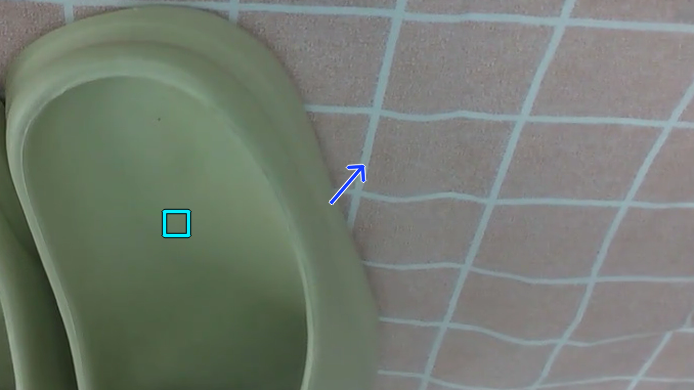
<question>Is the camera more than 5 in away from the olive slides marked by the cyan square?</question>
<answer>Yes.</answer>
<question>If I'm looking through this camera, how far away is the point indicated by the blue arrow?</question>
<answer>12.6 in.</answer>
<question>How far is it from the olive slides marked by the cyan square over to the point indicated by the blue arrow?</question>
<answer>2.6 in.</answer>
